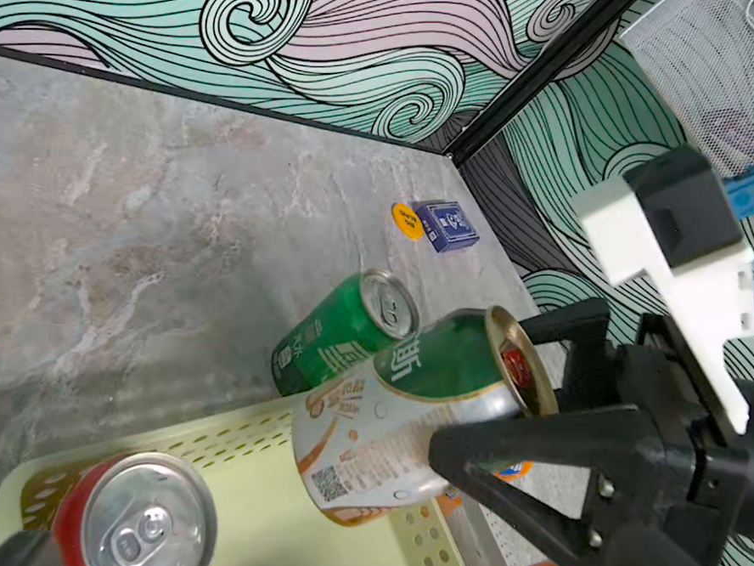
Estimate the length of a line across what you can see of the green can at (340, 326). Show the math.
Real span: about 12.0 cm
Opposite edges: (270, 365), (407, 290)
Span in pixels = sqrt((407 - 270)^2 + (365 - 290)^2) = 156 px
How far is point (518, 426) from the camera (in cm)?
22.1
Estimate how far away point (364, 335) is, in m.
0.388
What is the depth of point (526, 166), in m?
0.896
